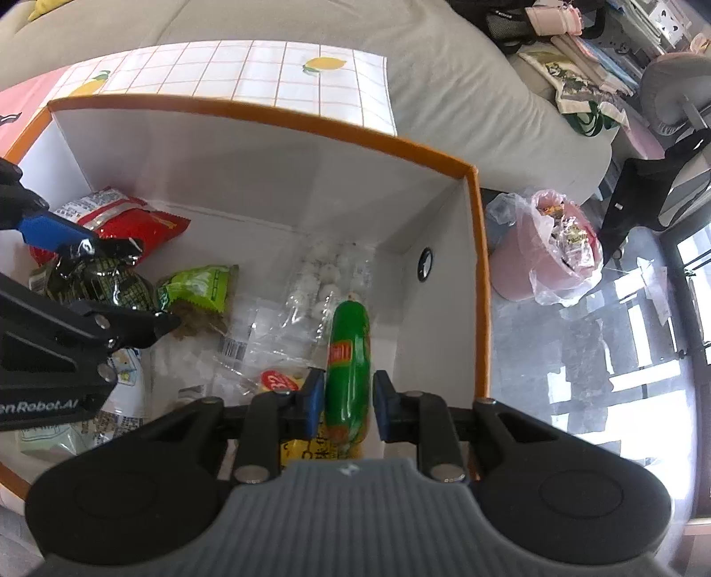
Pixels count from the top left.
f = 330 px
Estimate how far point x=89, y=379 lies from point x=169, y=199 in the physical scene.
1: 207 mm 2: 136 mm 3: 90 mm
1: 207 mm
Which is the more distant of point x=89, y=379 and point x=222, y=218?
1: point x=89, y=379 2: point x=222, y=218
2: point x=222, y=218
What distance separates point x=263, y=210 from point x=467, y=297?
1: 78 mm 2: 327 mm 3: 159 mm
3: 159 mm
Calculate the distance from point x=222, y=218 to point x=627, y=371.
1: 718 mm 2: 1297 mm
2: 1297 mm
